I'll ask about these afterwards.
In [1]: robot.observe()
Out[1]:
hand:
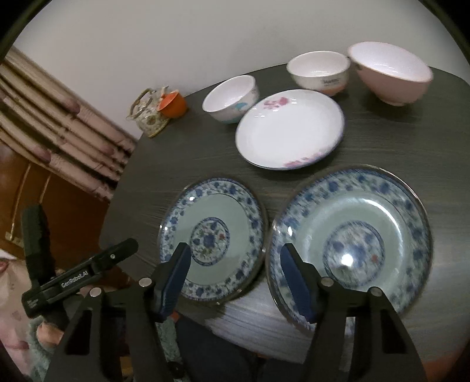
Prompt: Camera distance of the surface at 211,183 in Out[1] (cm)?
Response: Approximately 27.6 centimeters.

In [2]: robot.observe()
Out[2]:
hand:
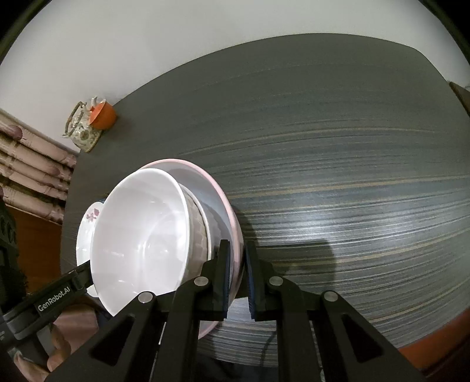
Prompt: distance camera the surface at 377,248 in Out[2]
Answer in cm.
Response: Approximately 13.8 centimeters.

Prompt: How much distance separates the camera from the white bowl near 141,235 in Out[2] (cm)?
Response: Approximately 17.1 centimeters.

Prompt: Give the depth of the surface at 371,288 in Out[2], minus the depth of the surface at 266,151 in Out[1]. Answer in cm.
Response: -13.1 centimeters.

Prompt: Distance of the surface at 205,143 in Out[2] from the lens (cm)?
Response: Approximately 24.5 centimeters.

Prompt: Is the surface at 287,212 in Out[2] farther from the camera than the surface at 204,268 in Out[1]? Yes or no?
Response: No.

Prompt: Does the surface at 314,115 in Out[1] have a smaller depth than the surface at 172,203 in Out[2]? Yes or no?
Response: No.

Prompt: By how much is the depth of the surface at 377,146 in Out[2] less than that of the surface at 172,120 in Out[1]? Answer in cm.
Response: 35.5 centimeters.

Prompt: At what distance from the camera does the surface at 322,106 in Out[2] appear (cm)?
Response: Approximately 19.9 centimeters.

